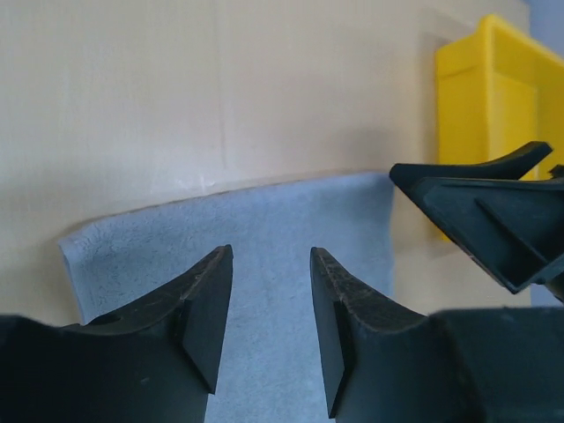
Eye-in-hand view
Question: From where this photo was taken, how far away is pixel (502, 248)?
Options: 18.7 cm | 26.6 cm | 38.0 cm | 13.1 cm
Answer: 18.7 cm

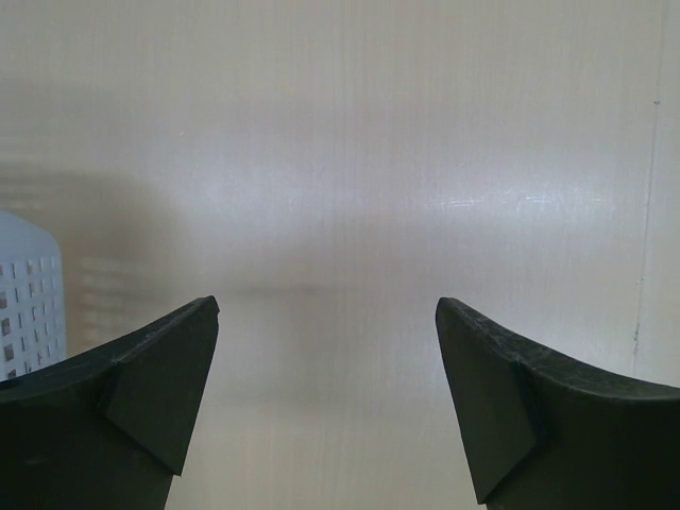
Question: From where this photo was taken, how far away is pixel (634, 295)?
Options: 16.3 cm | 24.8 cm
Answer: 24.8 cm

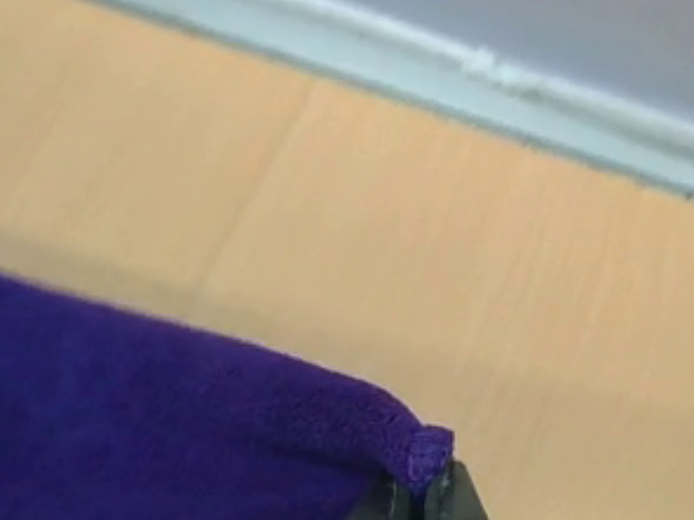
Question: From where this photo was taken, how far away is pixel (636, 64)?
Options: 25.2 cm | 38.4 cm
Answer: 38.4 cm

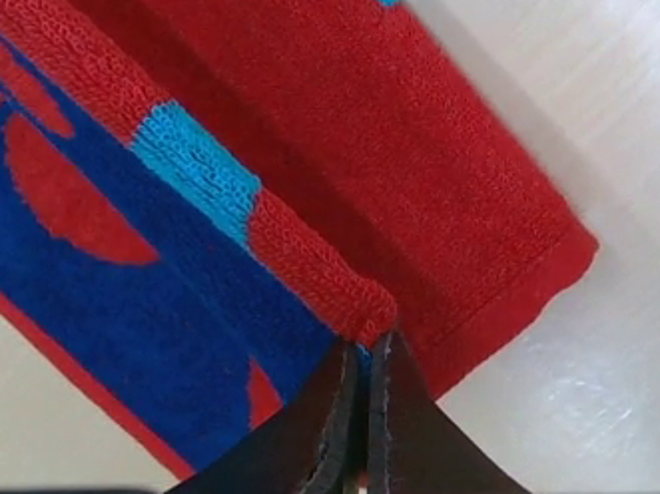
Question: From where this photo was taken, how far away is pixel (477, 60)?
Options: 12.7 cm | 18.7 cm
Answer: 18.7 cm

